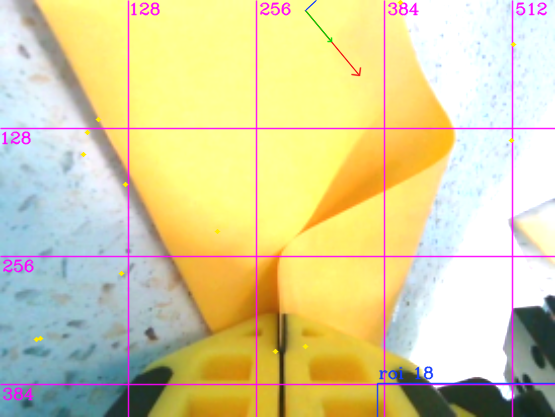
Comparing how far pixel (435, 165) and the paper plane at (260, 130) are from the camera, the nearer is the paper plane at (260, 130).
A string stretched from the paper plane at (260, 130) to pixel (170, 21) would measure 29 mm.
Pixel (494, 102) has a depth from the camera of 164 mm.
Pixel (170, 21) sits 63 mm from the camera.
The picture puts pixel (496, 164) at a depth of 179 mm.
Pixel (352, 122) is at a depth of 99 mm.
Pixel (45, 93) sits 54 mm from the camera.
